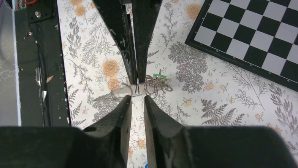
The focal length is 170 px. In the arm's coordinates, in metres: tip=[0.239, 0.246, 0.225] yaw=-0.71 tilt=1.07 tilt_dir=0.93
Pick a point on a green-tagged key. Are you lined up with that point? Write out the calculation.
Green-tagged key: pixel (161, 75)
Going straight down, the gripper lands at: (151, 105)
Offset right in the image ~ 0.024 m
Offset up in the image ~ 0.066 m
Image right, in the arm's axes = (cos(yaw), sin(yaw)) = (cos(-0.71), sin(-0.71)) = (0.758, -0.652)
Image up, in the arm's axes = (-sin(yaw), cos(yaw)) = (0.652, 0.758)
Move = offset right * image right + offset up * image up = 0.024 * (0.758, -0.652) + 0.066 * (0.652, 0.758) = (0.061, 0.034) m
Goal = tip + move = (0.239, 0.246) + (0.061, 0.034) = (0.300, 0.280) m
Length of the move = sqrt(0.061**2 + 0.034**2) = 0.070 m
Lined up (within 0.02 m)? 0.070 >= 0.02, so no
